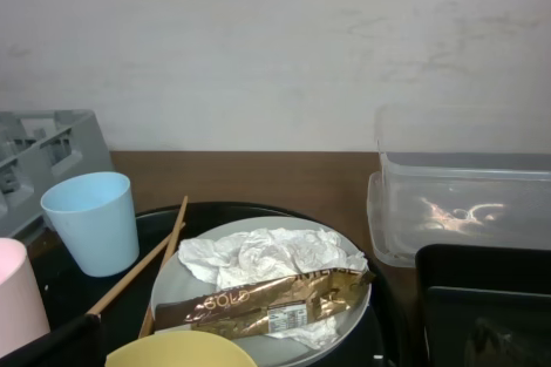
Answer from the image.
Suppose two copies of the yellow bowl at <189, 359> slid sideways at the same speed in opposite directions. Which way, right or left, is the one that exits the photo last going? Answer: Right
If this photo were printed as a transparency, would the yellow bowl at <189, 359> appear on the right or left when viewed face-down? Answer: Right
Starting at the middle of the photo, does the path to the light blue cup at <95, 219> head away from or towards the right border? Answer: Away from
